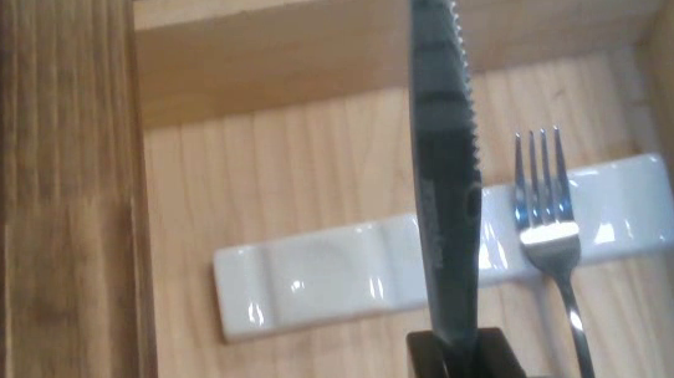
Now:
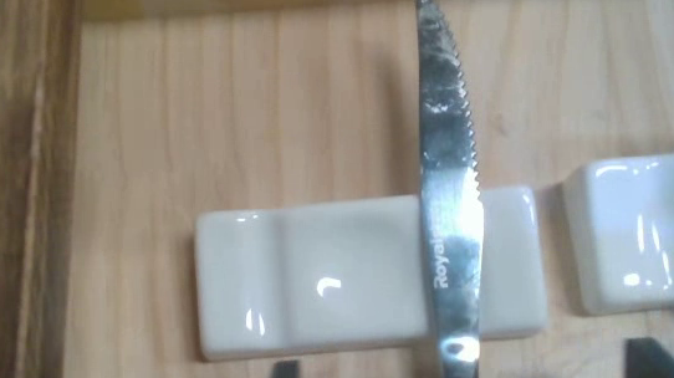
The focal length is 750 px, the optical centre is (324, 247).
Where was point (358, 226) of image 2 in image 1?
[314, 248]
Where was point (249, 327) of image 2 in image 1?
[252, 319]
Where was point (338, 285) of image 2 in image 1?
[305, 286]
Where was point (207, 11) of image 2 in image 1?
[205, 118]
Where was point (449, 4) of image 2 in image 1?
[363, 96]
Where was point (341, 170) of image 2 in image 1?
[302, 213]
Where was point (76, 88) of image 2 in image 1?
[146, 192]
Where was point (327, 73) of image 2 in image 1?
[288, 151]
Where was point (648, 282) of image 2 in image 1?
[495, 266]
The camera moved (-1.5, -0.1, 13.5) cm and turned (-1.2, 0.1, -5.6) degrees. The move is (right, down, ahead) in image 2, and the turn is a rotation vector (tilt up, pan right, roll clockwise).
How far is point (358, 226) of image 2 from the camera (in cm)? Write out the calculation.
Match in image 1: (314, 248)
Lens distortion: small
With the camera's turn undone = (314, 248) rotated by (1.2, -0.1, 5.6) degrees = (313, 231)
Shift in x = 313 - 358 = -45 px
Pixels from centre = 313 - 324 = -11 px
Depth = (focal length * move right - pixels from centre * move ahead) / shift = (750 * (-1.5) - (-11) * 13.5) / (-45) = (-1125 - (-148.5)) / (-45) = -976.5 / (-45) = 21.7 cm
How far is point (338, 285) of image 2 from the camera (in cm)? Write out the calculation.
Match in image 1: (305, 286)
Lens distortion: small
With the camera's turn undone = (305, 286) rotated by (1.2, -0.1, 5.6) degrees = (301, 268)
Shift in x = 301 - 338 = -37 px
Pixels from centre = 301 - 324 = -23 px
Depth = (focal length * move right - pixels from centre * move ahead) / shift = (750 * (-1.5) - (-23) * 13.5) / (-37) = (-1125 - (-310.5)) / (-37) = -814.5 / (-37) = 22.0 cm
